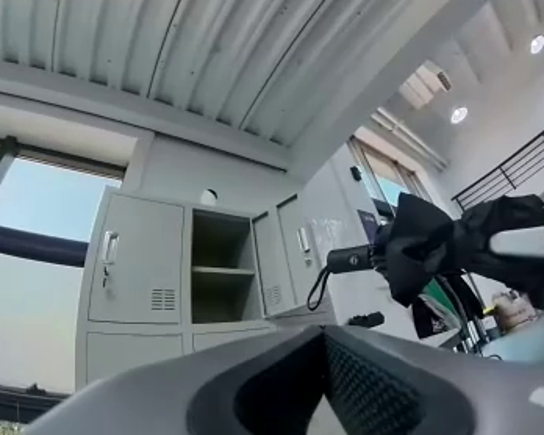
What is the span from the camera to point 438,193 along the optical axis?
5010 millimetres

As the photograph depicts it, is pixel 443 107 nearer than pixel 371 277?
No

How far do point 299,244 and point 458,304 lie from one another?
7.636 feet

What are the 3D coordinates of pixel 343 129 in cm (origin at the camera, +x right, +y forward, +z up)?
(56.0, 178.7, 72.9)

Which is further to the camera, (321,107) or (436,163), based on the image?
(436,163)

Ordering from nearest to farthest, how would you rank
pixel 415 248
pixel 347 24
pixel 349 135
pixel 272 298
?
pixel 415 248, pixel 272 298, pixel 347 24, pixel 349 135

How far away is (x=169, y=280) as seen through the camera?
0.743 meters

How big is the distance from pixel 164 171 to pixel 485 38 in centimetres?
649.9

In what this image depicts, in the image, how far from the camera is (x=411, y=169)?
5284mm

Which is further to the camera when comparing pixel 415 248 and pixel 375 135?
pixel 375 135

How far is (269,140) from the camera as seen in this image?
210.3 cm

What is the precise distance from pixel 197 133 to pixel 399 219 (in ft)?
5.822

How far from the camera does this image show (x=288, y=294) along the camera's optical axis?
788 mm

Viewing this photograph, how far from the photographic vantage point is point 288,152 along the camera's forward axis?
217.9cm

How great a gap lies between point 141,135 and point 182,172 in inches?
16.01

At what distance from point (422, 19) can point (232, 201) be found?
1.844 metres

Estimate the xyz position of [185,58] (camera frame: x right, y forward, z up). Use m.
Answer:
(-0.614, 1.401, 1.036)

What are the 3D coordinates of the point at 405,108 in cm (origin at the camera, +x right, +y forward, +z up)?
(289.9, 441.7, 248.5)

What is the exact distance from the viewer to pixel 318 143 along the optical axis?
1898 mm

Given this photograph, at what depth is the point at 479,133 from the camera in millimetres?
4270

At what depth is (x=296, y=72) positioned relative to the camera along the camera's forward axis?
159.7 cm

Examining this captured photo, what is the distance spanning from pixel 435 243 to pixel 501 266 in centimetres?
7.6

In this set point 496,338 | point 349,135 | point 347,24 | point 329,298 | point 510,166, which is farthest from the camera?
point 510,166
